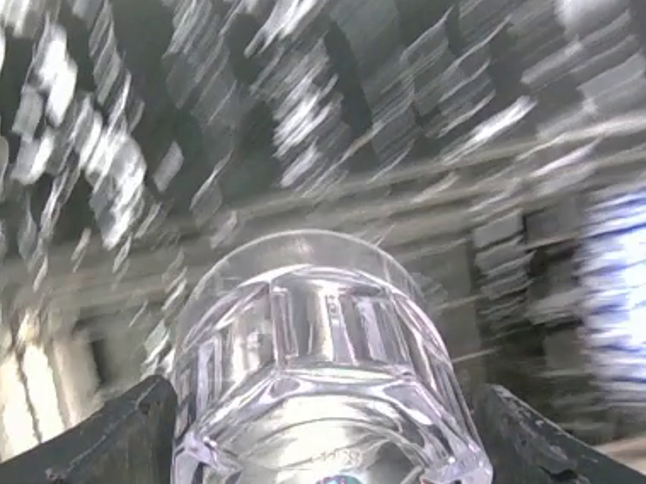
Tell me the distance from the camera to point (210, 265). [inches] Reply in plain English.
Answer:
From the lens, point (210, 265) is about 13.1 inches away.
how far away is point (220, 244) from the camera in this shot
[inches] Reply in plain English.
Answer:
The scene depth at point (220, 244) is 13.2 inches.
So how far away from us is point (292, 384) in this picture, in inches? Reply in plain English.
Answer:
Looking through the camera, point (292, 384) is about 4.9 inches away.
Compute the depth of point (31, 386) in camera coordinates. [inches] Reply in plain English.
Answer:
The camera sees point (31, 386) at a depth of 12.4 inches.
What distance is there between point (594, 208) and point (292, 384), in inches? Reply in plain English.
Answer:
Straight-line distance, point (594, 208) to point (292, 384): 8.6 inches.
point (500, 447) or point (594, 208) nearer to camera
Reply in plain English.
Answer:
Between point (594, 208) and point (500, 447), the nearer to the camera turns out to be point (500, 447).
